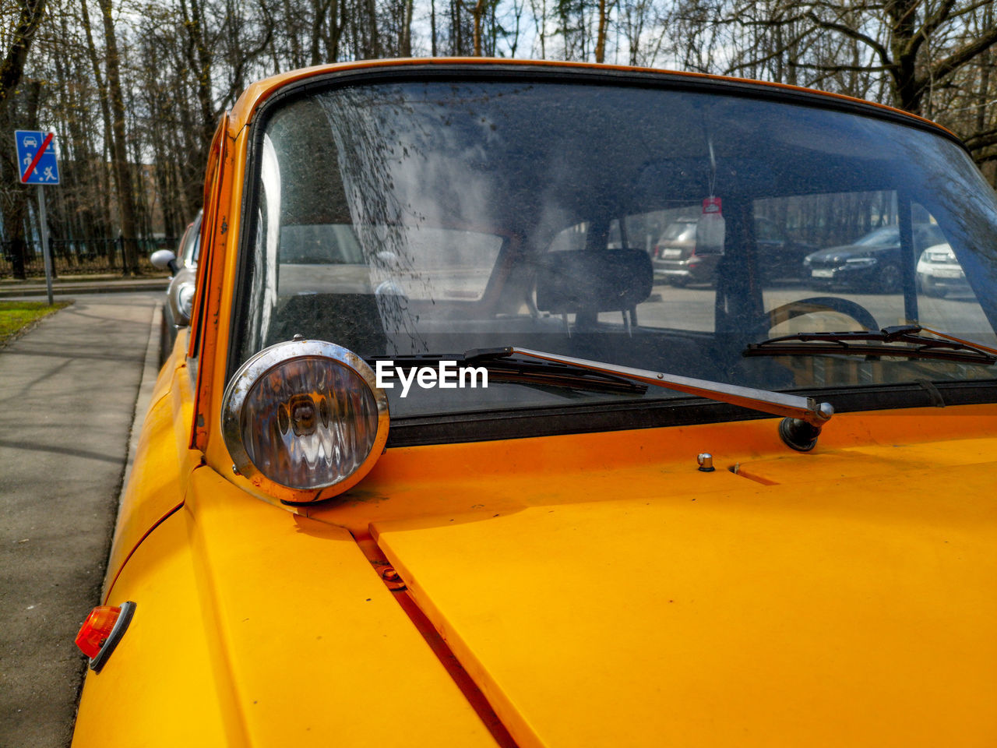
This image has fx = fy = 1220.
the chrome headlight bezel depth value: 110.8 centimeters
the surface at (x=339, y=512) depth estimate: 115.0 centimeters
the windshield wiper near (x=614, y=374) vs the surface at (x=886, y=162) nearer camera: the windshield wiper near (x=614, y=374)
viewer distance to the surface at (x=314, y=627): 98.6 centimeters
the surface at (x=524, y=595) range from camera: 99.9 centimeters
